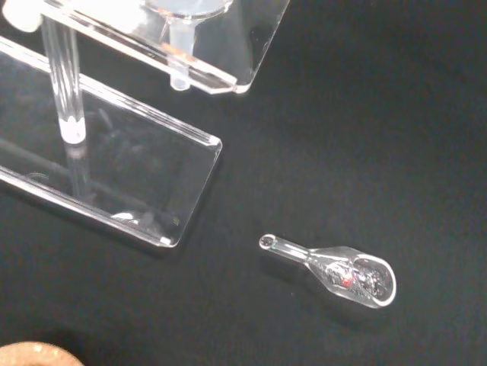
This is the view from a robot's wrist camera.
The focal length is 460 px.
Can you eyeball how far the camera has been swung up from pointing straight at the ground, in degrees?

27°

